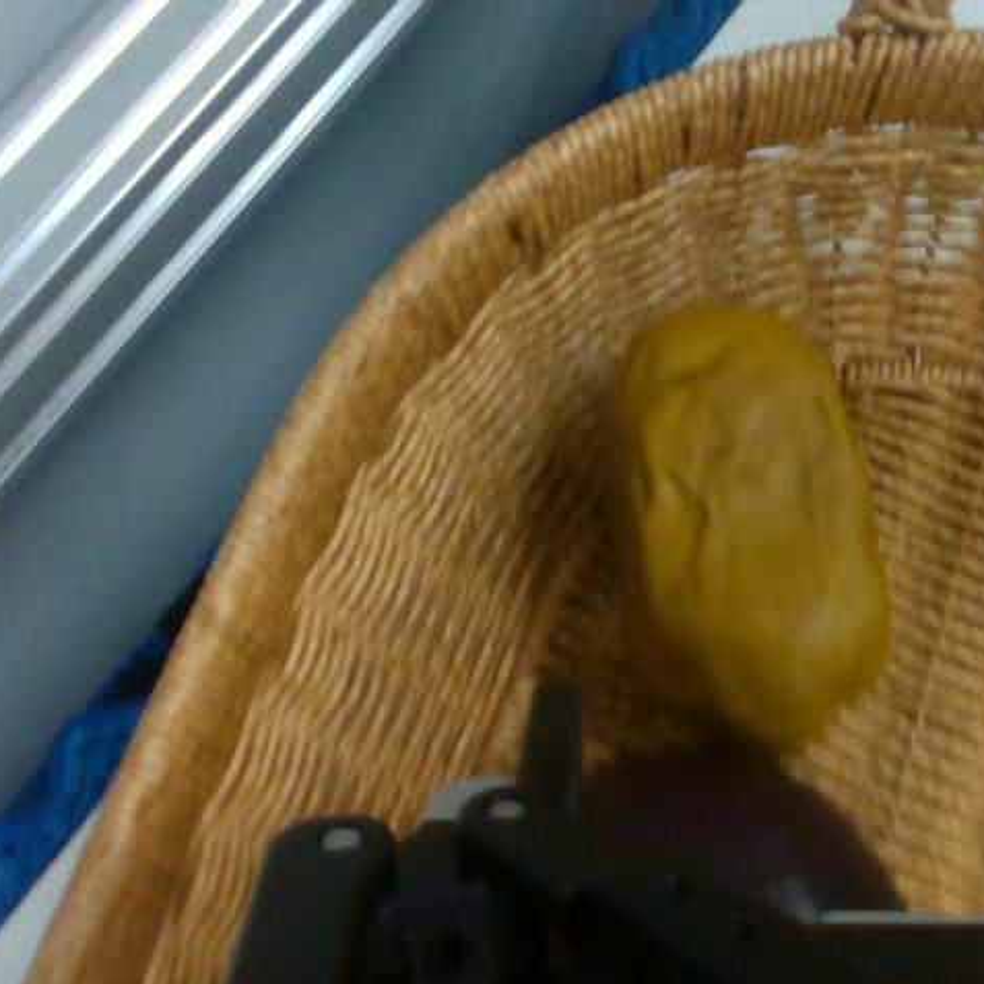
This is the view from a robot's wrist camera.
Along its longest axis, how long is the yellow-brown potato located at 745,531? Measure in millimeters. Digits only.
89
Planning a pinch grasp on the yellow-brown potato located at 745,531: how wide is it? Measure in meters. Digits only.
0.05
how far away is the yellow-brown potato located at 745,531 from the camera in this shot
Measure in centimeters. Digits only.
24
